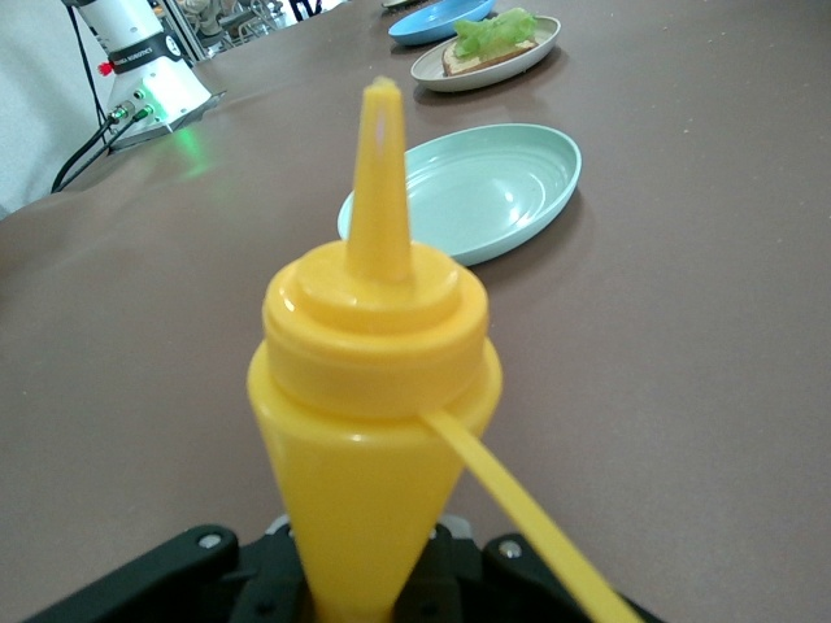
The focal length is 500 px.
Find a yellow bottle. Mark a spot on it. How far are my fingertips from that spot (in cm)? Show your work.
Where the fingertips would meet: at (385, 496), depth ≈ 16.4 cm
Yellow bottle: at (377, 343), depth ≈ 7.3 cm
Forward = object depth − fingertip depth = 7.3 − 16.4 = -9.1 cm
Right of the fingertips ≈ 0.5 cm
Down from the fingertips ≈ -5.5 cm
Distance = √(forward² + right² + down²) = √((-9.1)² + 0.5² + (-5.5)²) = 10.6 cm
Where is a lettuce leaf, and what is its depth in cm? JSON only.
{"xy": [486, 39], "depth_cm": 61.8}
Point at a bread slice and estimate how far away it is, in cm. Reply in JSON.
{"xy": [457, 65], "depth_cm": 64.7}
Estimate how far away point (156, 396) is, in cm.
36.6
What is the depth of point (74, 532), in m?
0.293
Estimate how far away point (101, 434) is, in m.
0.355
